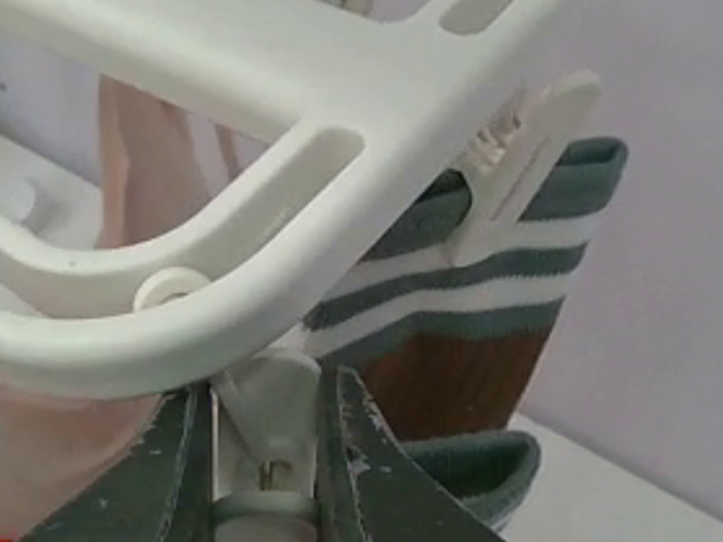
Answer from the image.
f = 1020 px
<question>Depth to the surface at <693, 444>, please. I need it in centimeters.</question>
<answer>From where the picture was taken, the surface at <693, 444> is about 55.4 cm away.</answer>
<question>6 cm — is the white peg located at <268, 522> closer than that to the camera? Write 1 for yes and 0 for no.</question>
<answer>0</answer>
<question>Find the distance between the white peg located at <268, 522> and the surface at <698, 462>. I need it in centimeters.</question>
<answer>In the real scene, the white peg located at <268, 522> and the surface at <698, 462> are separated by 47.3 cm, point to point.</answer>
